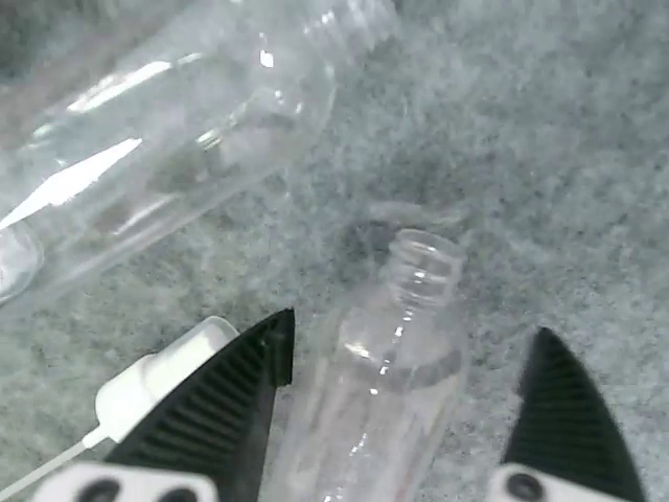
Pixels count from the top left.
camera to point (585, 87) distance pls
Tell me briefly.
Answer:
12.3 cm, roughly.
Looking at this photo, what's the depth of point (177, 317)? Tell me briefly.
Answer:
Approximately 14.7 cm.
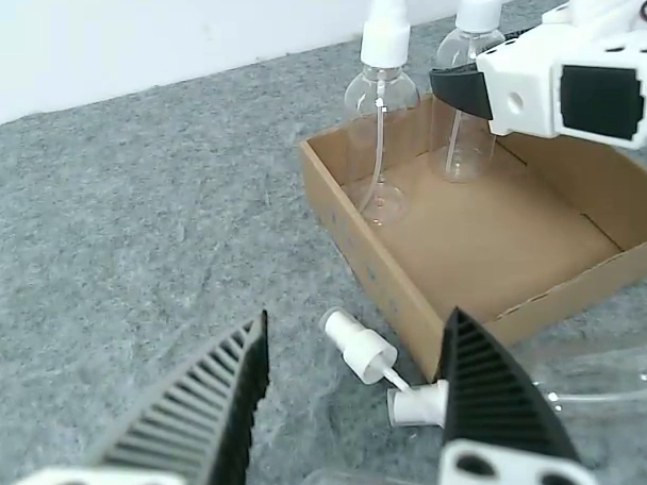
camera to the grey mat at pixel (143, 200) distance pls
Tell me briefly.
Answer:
37.4 cm, roughly.
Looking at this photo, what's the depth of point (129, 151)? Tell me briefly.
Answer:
Approximately 41.0 cm.
